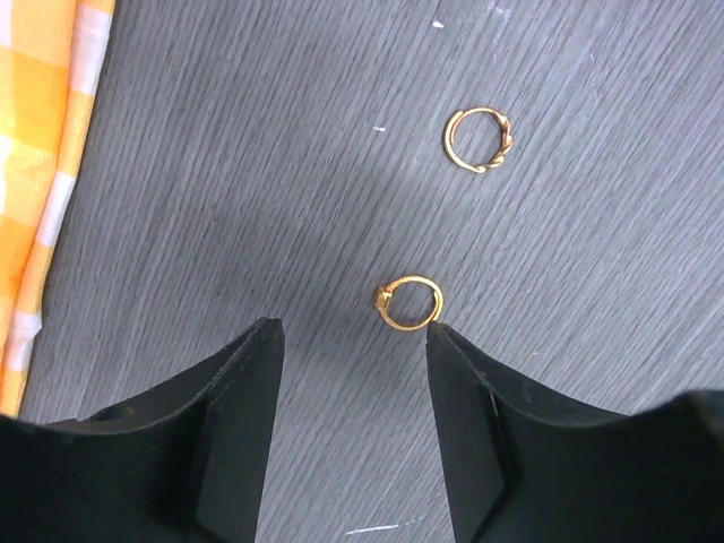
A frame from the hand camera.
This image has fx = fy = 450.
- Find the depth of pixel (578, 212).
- About 153mm from the camera.
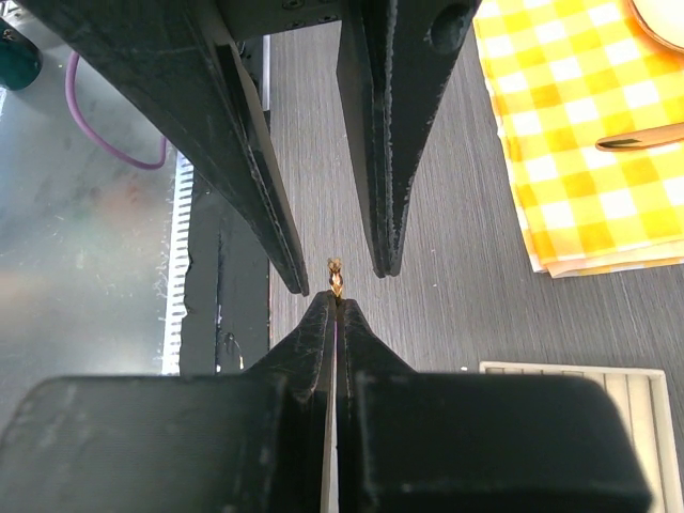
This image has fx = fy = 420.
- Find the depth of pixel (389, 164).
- About 99mm from the camera.
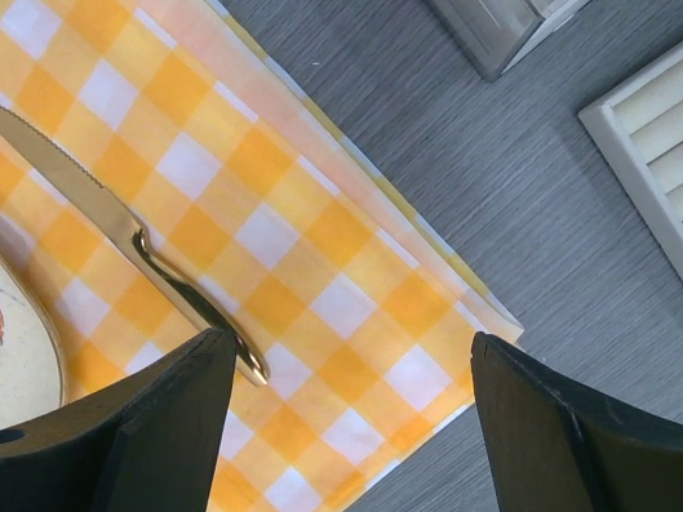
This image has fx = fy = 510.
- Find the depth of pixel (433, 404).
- About 253mm from the camera.
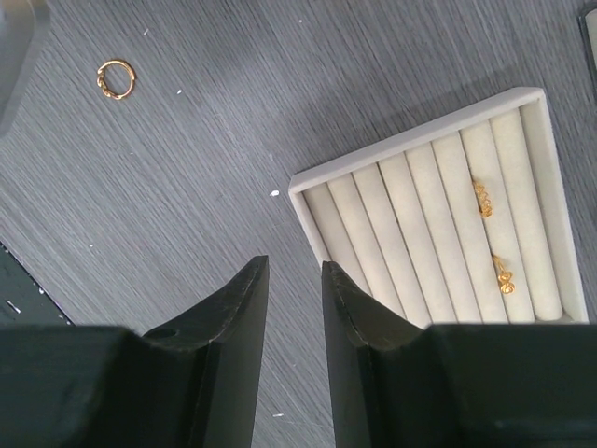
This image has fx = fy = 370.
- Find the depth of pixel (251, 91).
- About 206mm from the camera.
